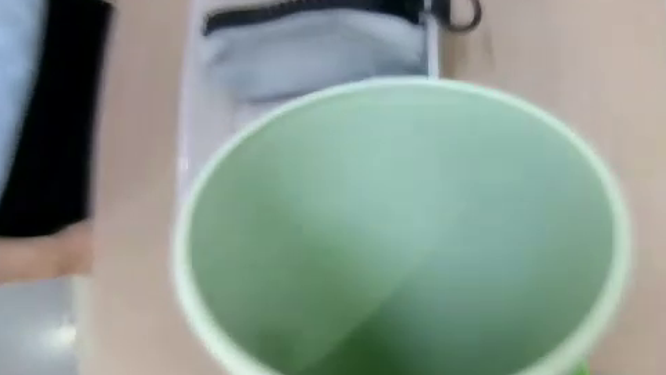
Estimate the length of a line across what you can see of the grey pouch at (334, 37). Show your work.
Actual size ≈ 24.0 cm
Opposite edges: (203, 61), (480, 11)
Size in the image = √((480 - 203)² + (61 - 11)²) = 281 px
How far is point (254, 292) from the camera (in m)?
0.11
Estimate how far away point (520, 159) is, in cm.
11.1
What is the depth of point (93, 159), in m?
0.57
